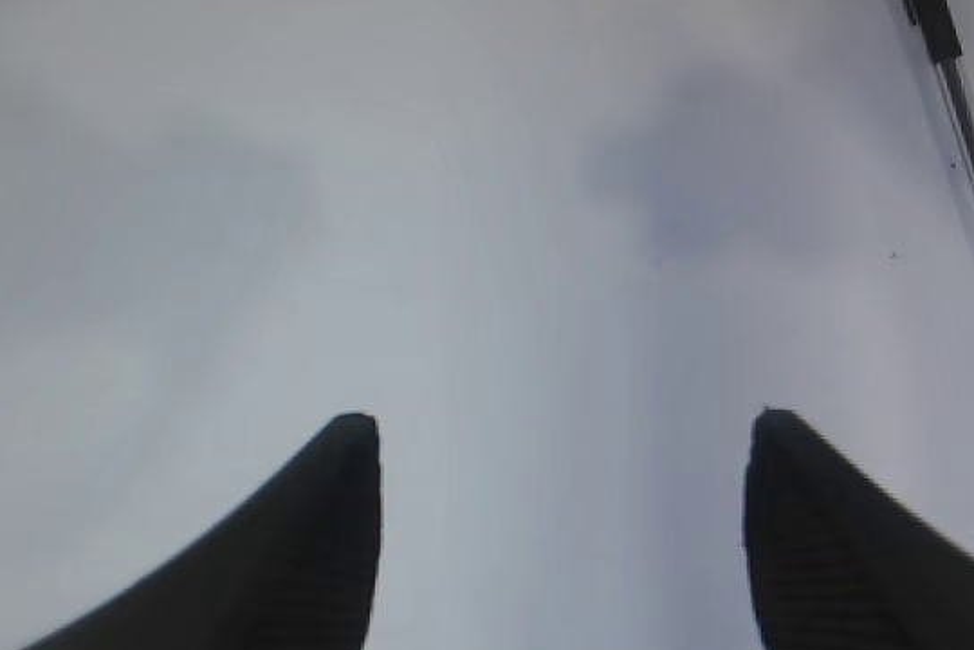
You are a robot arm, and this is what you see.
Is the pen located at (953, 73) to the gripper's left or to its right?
right

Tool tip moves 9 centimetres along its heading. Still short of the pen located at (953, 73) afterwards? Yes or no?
Yes

